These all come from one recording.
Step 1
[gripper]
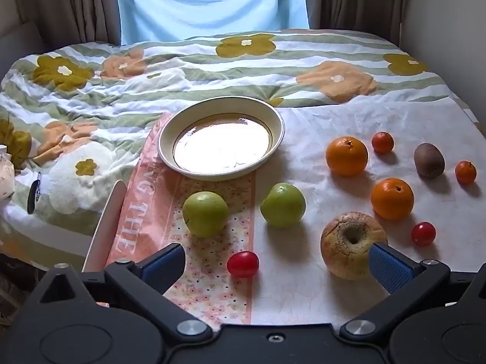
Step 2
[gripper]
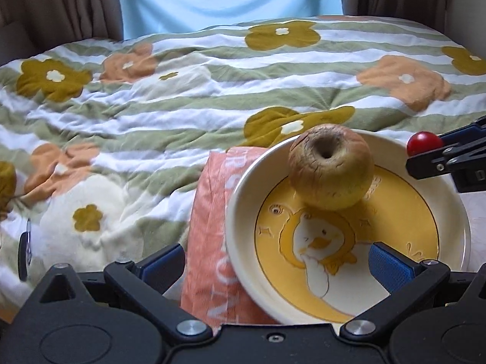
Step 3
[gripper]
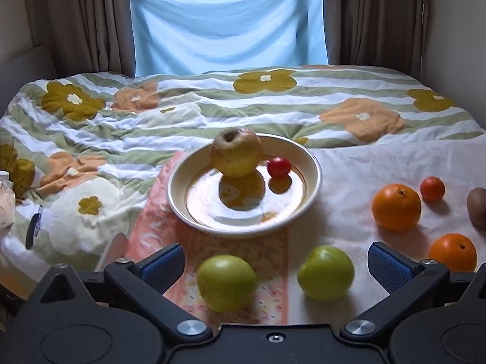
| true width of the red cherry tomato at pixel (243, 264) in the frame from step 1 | 4 centimeters |
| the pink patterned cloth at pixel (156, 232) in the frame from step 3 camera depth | 33 centimeters |
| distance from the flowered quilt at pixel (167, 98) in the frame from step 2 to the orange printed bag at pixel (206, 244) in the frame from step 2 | 64 centimeters |
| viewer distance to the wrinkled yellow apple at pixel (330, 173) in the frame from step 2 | 21 centimeters |
